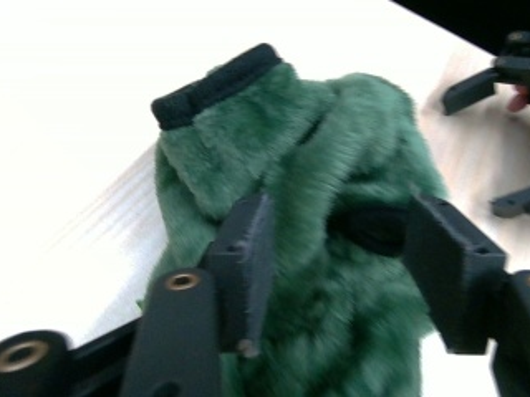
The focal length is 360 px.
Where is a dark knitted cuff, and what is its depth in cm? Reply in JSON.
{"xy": [179, 105], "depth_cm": 15.5}
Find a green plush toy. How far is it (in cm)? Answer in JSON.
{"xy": [313, 143], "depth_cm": 15.4}
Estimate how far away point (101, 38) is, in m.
0.246
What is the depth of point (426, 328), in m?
0.162
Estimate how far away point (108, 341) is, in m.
0.063
